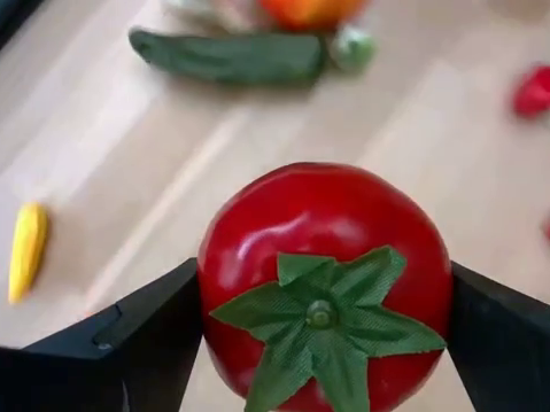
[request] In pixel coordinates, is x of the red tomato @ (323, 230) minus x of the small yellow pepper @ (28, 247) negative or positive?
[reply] Positive.
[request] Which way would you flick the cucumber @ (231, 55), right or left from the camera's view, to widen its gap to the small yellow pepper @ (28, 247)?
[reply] Right.
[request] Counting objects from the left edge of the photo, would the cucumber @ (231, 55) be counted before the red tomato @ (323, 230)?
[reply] Yes.
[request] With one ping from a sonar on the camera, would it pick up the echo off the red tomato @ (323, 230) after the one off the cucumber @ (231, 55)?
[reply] No.
